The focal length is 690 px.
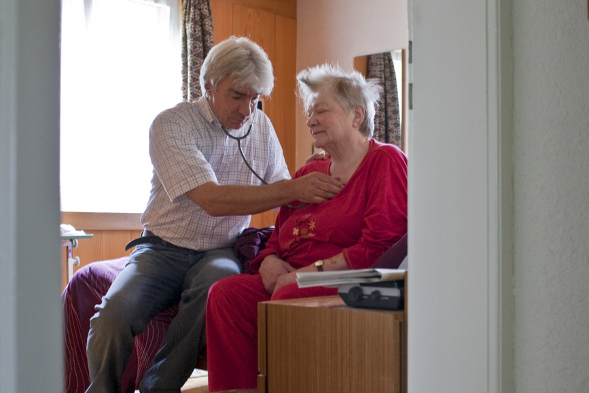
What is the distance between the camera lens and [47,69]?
1.88 ft

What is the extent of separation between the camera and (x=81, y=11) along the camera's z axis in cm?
399

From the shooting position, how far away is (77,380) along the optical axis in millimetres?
2623

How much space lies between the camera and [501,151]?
3.53 ft

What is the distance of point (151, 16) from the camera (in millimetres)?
4323

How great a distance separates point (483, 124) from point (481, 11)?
0.18m

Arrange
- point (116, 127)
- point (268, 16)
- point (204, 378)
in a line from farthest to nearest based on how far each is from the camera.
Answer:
point (268, 16) → point (116, 127) → point (204, 378)

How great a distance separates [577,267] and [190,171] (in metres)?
1.53

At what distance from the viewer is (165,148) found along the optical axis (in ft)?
7.82

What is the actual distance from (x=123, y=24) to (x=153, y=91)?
1.35 ft

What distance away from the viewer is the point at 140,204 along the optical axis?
4206mm

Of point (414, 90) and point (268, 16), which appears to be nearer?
point (414, 90)

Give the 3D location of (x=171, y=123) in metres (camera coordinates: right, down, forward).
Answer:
(-0.42, -0.25, 2.43)

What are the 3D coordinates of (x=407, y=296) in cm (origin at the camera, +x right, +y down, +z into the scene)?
(20, 18, 121)

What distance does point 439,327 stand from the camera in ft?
3.72

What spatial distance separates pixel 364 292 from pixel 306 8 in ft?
12.9

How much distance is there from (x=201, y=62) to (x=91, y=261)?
55.0 inches

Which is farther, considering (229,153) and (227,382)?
(229,153)

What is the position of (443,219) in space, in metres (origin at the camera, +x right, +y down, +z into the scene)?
(0.25, 0.04, 1.14)

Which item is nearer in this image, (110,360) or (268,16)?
(110,360)

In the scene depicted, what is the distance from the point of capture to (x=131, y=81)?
419cm

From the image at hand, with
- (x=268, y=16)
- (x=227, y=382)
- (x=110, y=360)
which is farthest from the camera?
(x=268, y=16)

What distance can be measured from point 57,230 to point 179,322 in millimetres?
1834
